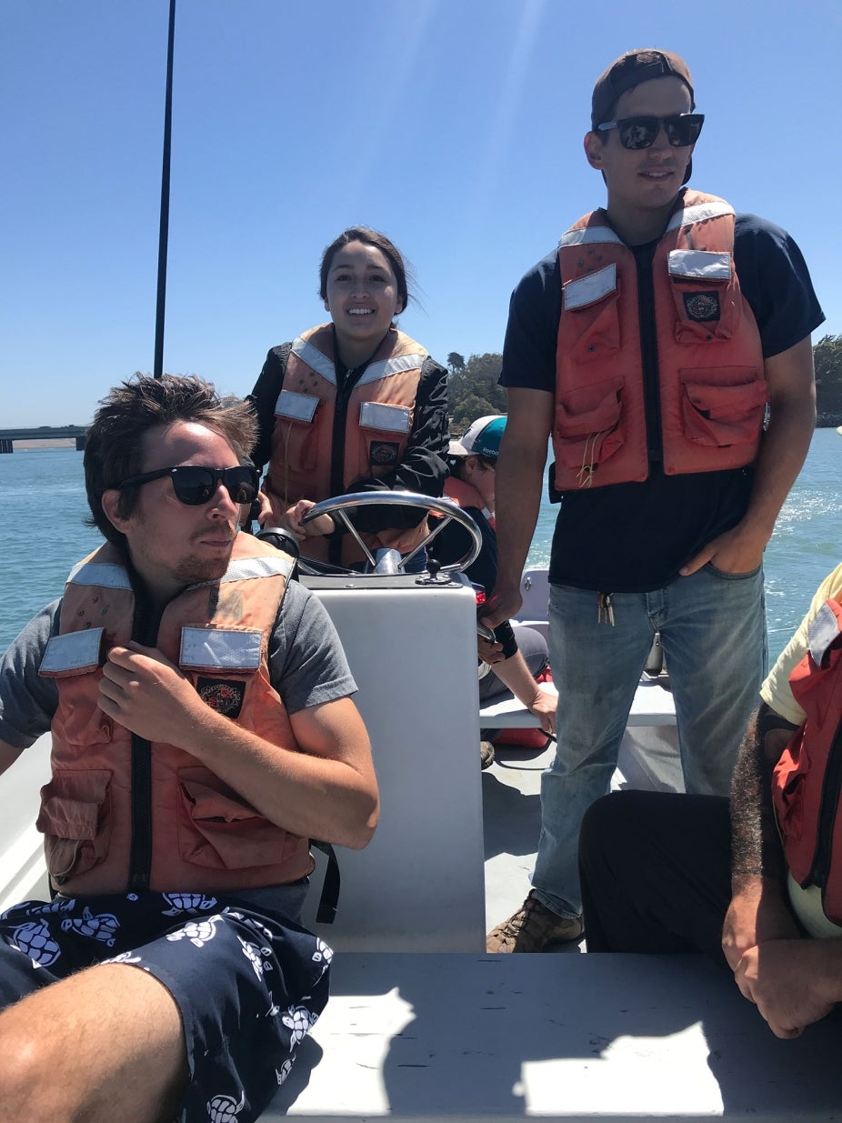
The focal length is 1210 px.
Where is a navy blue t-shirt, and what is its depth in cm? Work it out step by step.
Location: (655, 505)
Edge pixels: (587, 586), (746, 215)
Size in the image = √((746 − 587)² + (586 − 215)²) = 404 px
Real size ≈ 69.8 cm
Depth = focal length × real size ÷ size in the image = 1210 × 69.8 ÷ 404 = 209.1 cm
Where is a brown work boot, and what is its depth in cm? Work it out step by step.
Location: (532, 928)
Edge pixels: (486, 937), (580, 921)
Size in the image = √((580 − 486)² + (937 − 921)²) = 95 px
Real size ≈ 17.0 cm
Depth = focal length × real size ÷ size in the image = 1210 × 17.0 ÷ 95 = 216.5 cm
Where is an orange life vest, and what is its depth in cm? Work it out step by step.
Location: (163, 784)
Edge pixels: (146, 888), (240, 535)
Size in the image = √((240 − 146)² + (888 − 535)²) = 365 px
Real size ≈ 51.4 cm
Depth = focal length × real size ÷ size in the image = 1210 × 51.4 ÷ 365 = 170.4 cm
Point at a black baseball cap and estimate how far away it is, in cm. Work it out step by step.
Location: (635, 76)
Edge pixels: (591, 99), (686, 63)
Size in the image = √((686 − 591)² + (99 − 63)²) = 102 px
Real size ≈ 17.1 cm
Depth = focal length × real size ÷ size in the image = 1210 × 17.1 ÷ 102 = 202.9 cm
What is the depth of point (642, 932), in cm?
181.0
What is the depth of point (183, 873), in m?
1.667
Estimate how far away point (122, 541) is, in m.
1.840
